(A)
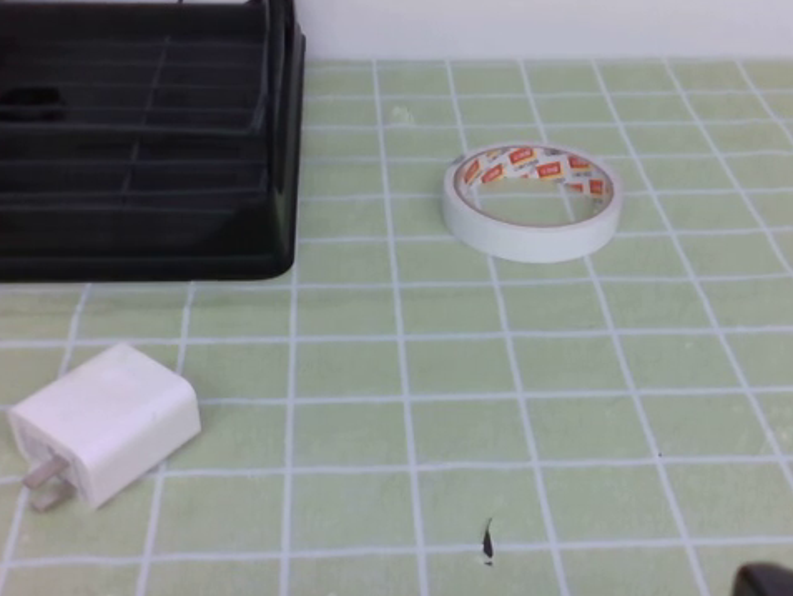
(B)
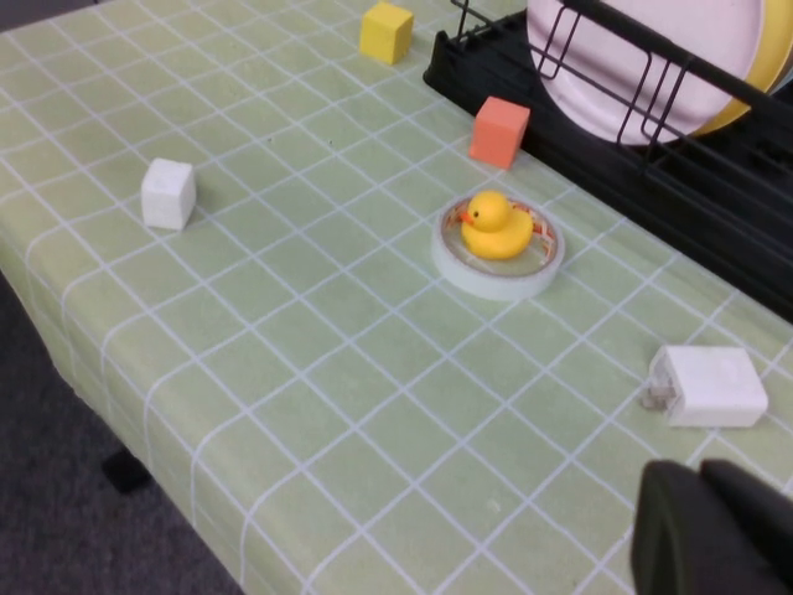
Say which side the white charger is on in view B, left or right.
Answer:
Right.
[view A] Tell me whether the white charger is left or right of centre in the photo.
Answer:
Left.
